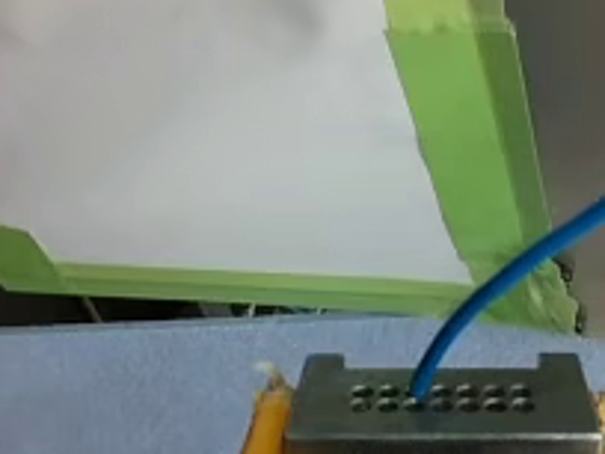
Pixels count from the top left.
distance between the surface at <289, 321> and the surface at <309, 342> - 1.5 cm
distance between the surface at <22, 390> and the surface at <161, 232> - 15.4 cm
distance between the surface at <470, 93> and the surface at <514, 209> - 5.4 cm
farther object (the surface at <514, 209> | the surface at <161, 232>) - the surface at <161, 232>
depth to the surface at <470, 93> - 30.7 cm
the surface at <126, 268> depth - 48.2 cm
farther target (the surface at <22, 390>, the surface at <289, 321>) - the surface at <22, 390>
